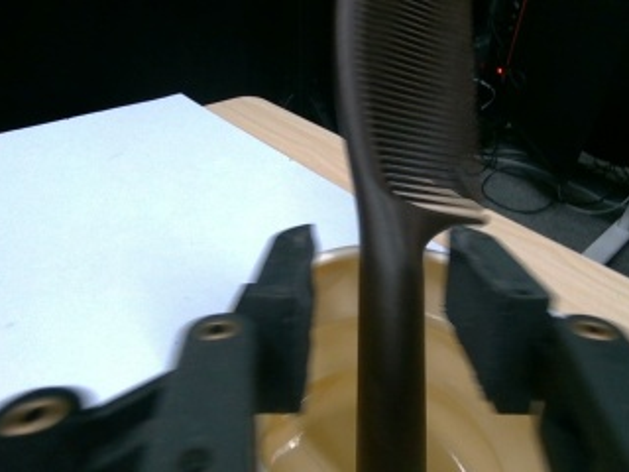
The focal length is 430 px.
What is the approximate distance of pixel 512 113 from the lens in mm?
1680

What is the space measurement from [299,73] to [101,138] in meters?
1.100

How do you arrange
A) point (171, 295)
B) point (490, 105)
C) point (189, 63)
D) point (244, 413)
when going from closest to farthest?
point (244, 413) → point (171, 295) → point (189, 63) → point (490, 105)

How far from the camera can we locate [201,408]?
54mm

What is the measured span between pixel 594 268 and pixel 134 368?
29.9 cm

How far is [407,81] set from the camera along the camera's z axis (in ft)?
0.315

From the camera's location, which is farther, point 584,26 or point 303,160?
point 584,26

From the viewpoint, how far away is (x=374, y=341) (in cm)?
8.7

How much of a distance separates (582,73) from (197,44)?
119.1 cm

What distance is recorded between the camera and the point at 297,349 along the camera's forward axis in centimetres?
7.6

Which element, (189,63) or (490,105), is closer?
(189,63)

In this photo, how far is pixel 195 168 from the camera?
0.367 meters

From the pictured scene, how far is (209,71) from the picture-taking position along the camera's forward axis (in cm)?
131.5

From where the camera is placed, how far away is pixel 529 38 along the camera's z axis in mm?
1477

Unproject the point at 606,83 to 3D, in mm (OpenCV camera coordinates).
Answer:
(881, -461, 1221)

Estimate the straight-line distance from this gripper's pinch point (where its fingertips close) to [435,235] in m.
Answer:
0.022

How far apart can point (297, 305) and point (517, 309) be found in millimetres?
37

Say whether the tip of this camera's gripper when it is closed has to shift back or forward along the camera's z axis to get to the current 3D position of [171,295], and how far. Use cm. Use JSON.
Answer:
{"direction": "forward", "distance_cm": 13.8}

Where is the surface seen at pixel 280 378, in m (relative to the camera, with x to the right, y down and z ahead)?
(-0.006, 0.025, 0.076)

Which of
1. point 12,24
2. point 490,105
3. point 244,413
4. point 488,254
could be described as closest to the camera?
point 244,413

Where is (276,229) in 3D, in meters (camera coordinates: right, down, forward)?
(-0.026, -0.005, 0.300)

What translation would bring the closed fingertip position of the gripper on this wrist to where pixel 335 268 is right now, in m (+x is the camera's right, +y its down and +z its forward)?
(-0.011, 0.002, 0.001)

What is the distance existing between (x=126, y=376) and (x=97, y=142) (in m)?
0.266

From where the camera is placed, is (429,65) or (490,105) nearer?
(429,65)

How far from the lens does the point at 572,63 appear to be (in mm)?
1321

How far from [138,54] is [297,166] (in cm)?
98.8

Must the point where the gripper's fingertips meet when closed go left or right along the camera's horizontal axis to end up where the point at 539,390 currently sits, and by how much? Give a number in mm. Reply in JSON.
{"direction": "right", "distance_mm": 21}
